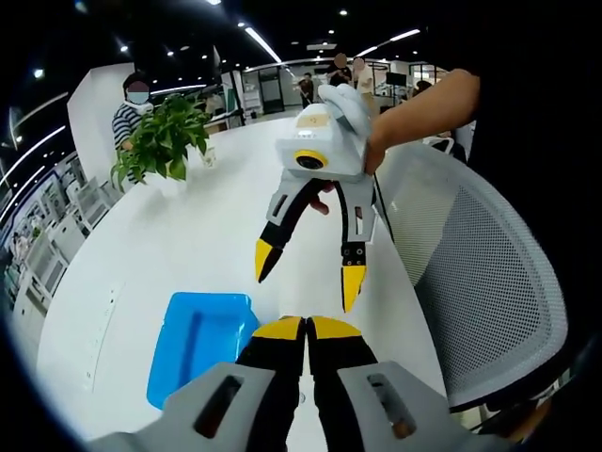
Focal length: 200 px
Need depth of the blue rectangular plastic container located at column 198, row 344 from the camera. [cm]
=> 21.2 centimetres
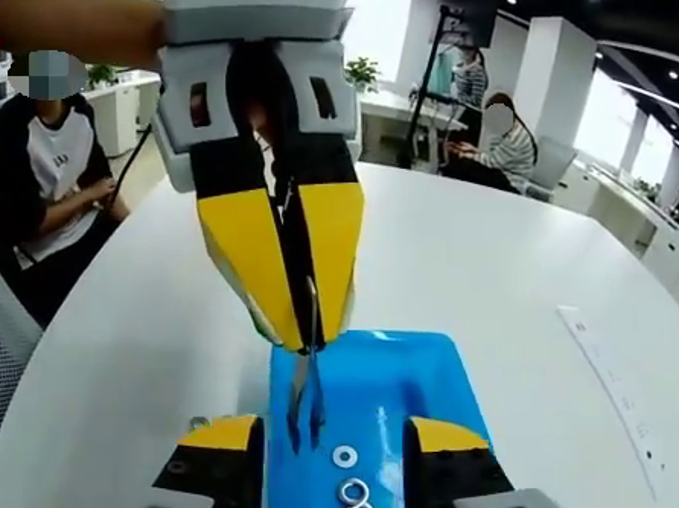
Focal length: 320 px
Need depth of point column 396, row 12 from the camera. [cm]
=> 324.0 centimetres
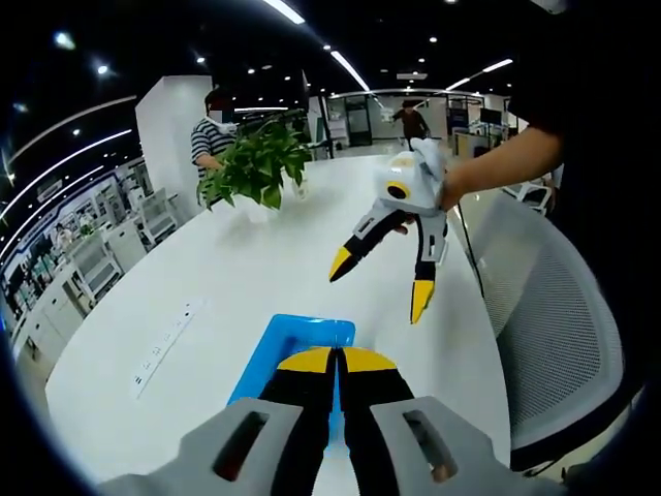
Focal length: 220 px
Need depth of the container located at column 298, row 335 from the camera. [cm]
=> 31.3 centimetres
